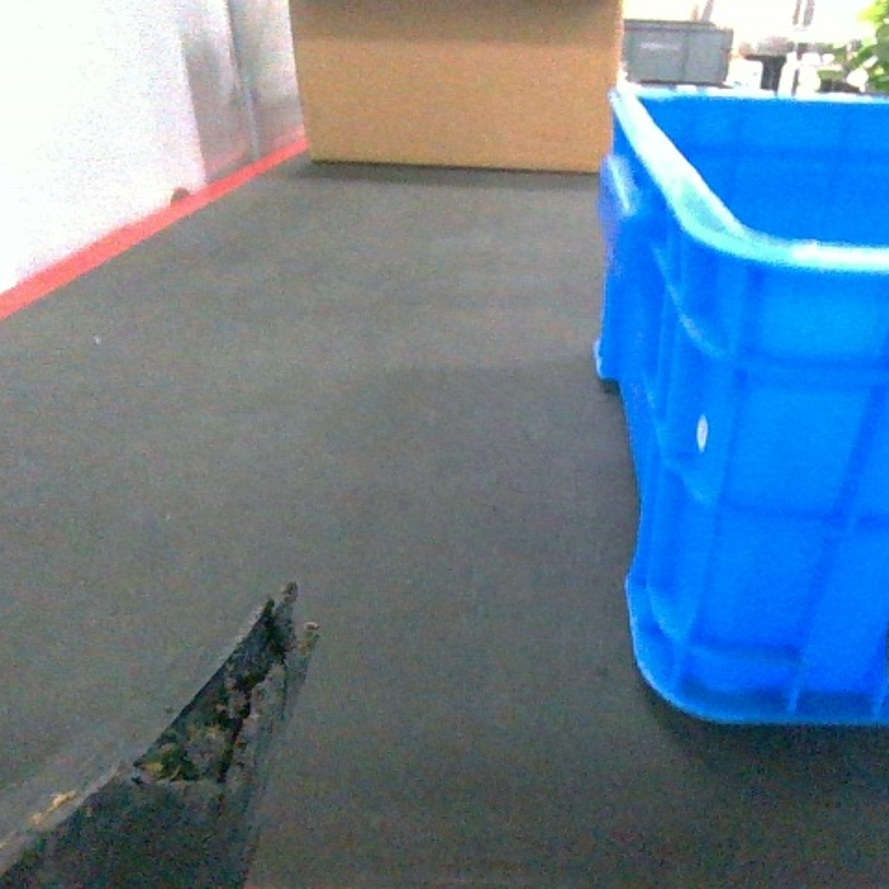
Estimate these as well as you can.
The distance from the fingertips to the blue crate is 13 centimetres.
